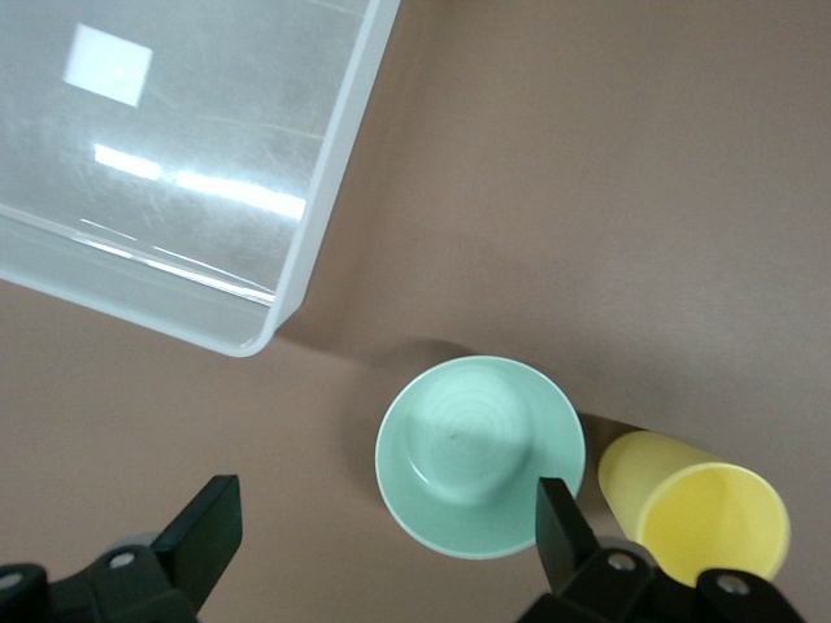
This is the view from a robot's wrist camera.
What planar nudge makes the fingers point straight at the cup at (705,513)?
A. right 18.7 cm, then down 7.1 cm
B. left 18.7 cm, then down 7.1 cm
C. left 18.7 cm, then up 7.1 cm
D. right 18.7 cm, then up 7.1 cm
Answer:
A
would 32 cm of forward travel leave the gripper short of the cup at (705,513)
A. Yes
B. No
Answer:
B
